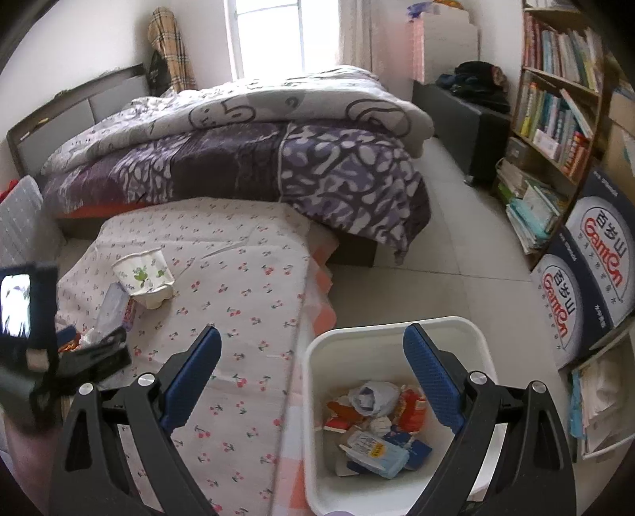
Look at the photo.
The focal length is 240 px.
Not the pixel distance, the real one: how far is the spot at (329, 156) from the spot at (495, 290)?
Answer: 618 mm.
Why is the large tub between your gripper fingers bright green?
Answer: It's actually white, not green.
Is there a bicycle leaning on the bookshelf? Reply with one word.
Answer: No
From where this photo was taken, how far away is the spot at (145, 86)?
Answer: 1433 mm.
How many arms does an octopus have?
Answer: An octopus has eight arms.
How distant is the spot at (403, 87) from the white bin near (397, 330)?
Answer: 2403 mm.
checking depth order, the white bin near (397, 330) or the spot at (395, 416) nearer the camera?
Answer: The white bin near (397, 330).
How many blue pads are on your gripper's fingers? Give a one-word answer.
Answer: Two
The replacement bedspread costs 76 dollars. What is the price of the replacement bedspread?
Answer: 76 dollars
